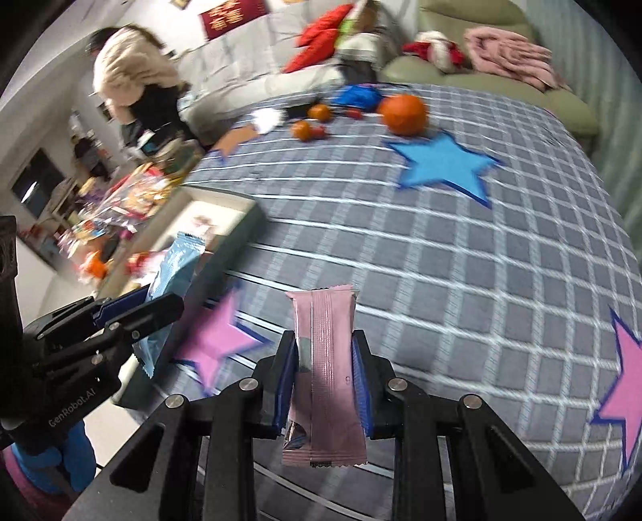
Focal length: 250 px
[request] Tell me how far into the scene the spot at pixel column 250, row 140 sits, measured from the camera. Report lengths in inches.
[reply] 17 in.
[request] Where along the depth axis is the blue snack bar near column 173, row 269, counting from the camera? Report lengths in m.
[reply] 0.15 m.
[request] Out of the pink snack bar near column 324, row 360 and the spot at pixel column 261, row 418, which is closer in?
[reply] The spot at pixel column 261, row 418.
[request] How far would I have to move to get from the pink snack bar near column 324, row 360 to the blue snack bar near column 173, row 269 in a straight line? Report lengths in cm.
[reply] 12 cm.
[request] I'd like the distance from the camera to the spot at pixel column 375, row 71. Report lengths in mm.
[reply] 789 mm.
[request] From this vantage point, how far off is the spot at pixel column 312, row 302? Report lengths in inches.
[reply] 5 in.
